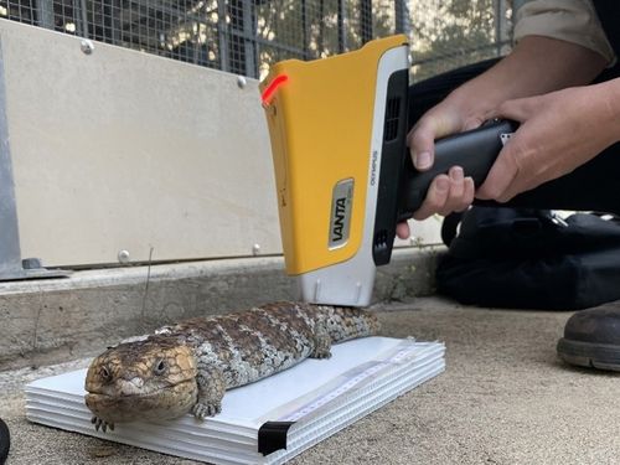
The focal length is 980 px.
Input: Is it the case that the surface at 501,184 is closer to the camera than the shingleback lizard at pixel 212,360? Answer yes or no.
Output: no
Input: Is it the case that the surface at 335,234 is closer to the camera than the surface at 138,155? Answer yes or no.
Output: yes
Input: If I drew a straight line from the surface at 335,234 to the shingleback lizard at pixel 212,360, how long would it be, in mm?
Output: 188 millimetres
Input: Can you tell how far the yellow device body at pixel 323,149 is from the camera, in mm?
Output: 901 millimetres
